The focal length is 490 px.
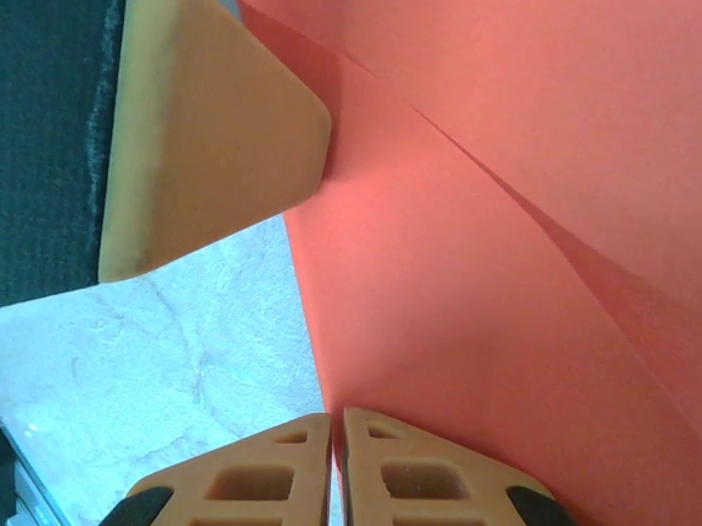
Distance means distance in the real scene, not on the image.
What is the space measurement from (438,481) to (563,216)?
0.042 meters

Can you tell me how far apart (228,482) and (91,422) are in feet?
0.431

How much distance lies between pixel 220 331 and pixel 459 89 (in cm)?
7.7

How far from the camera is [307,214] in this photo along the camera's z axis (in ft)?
0.283

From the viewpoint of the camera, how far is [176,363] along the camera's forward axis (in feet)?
0.423

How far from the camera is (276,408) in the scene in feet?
0.353

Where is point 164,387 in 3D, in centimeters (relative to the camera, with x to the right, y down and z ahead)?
(-5.3, 3.5, 13.6)

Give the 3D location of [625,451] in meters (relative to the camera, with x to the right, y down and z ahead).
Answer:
(0.035, 0.024, 0.062)

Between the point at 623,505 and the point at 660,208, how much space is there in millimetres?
38

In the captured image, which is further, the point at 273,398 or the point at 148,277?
the point at 148,277

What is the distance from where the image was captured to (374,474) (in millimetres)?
67

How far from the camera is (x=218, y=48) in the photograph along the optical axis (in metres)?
0.054

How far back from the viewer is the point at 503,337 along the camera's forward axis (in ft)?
0.228

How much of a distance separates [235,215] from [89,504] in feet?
0.616

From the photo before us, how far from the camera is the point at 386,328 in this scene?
82 millimetres

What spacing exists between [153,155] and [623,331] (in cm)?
6.0

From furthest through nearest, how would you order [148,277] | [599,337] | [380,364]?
[148,277], [380,364], [599,337]

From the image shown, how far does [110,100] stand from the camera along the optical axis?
0.048 metres

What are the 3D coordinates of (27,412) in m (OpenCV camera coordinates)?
(-0.149, 0.069, 0.217)

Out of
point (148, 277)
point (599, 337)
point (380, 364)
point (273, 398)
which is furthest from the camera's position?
point (148, 277)

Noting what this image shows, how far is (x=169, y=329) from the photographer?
0.127 m

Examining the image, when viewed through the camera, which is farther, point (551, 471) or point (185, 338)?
point (185, 338)
